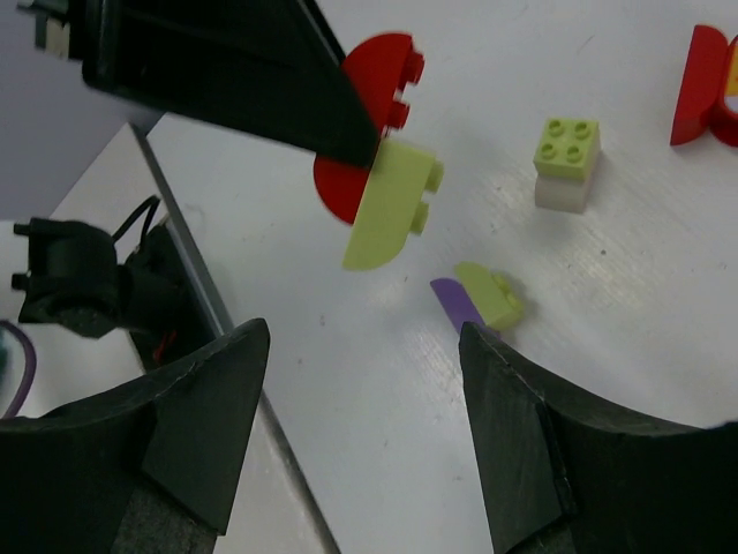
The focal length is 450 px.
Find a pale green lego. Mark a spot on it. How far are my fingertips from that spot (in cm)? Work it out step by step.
Where the fingertips would meet: pixel (361, 331), depth ≈ 14.9 cm
Pale green lego: pixel (567, 150), depth ≈ 27.6 cm
Ahead = object depth - fingertip depth = 27.6 - 14.9 = 12.7 cm
Right of the fingertips ≈ 12.2 cm
Down from the fingertips ≈ -9.5 cm
Distance = √(ahead² + right² + down²) = √(12.7² + 12.2² + (-9.5)²) = 20.0 cm
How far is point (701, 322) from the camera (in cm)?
25.8
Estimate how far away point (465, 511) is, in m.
0.296
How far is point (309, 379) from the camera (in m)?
0.381
